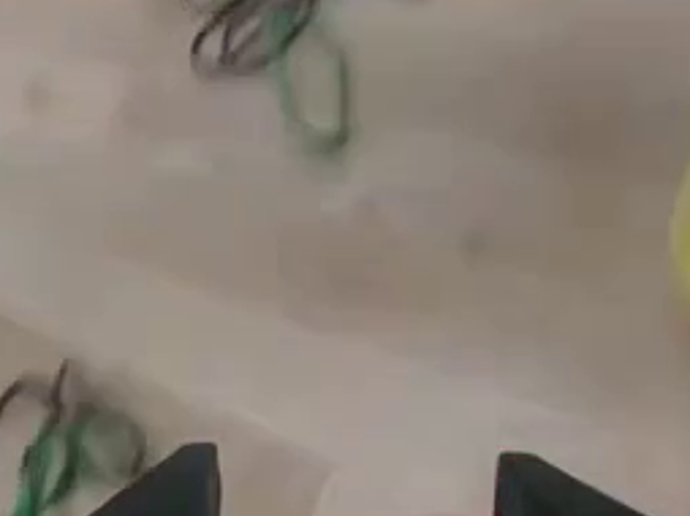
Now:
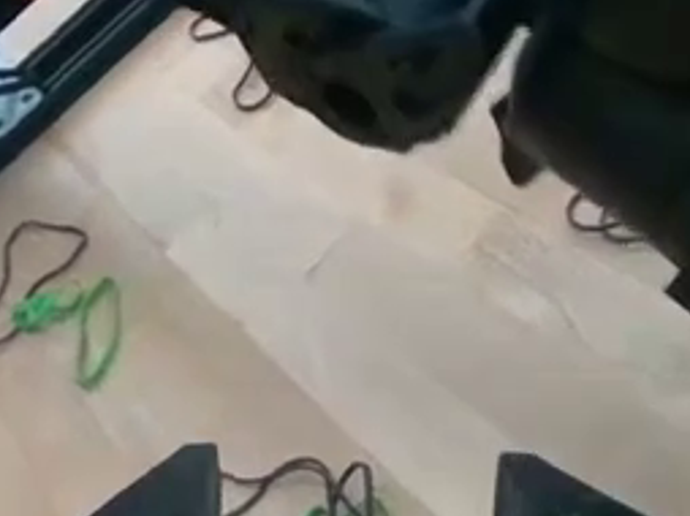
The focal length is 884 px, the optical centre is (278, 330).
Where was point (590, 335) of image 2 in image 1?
[246, 159]
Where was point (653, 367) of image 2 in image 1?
[307, 168]
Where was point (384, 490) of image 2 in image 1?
[97, 376]
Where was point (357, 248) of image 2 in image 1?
[13, 158]
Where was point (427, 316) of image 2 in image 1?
[97, 198]
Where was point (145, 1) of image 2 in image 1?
out of view
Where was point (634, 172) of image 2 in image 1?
moved
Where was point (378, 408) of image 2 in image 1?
[77, 304]
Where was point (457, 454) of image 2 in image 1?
[160, 318]
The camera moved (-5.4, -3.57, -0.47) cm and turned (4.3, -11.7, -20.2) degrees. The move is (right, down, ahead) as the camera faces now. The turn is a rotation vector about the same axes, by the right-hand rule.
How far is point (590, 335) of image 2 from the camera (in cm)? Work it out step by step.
In image 1: (246, 159)
Lens distortion: small
Without the rotation = (246, 159) rotated by (-4.3, 11.7, 20.2) degrees = (474, 254)
Shift in x = 474 - 590 = -116 px
Pixels from centre = 474 - 278 = 196 px
Depth = (focal length · move right - pixels from centre · move ahead) / shift = (884 · (-5.4) - 196 · (-0.47)) / (-116) = (-4773.6 - (-92.12)) / (-116) = -4681.48 / (-116) = 40.4 cm
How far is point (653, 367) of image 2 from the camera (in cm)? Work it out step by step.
In image 1: (307, 168)
Lens distortion: small
Without the rotation = (307, 168) rotated by (-4.3, 11.7, 20.2) degrees = (531, 283)
Shift in x = 531 - 653 = -122 px
Pixels from centre = 531 - 278 = 253 px
Depth = (focal length · move right - pixels from centre · move ahead) / shift = (884 · (-5.4) - 253 · (-0.47)) / (-122) = (-4773.6 - (-118.91)) / (-122) = -4654.69 / (-122) = 38.2 cm
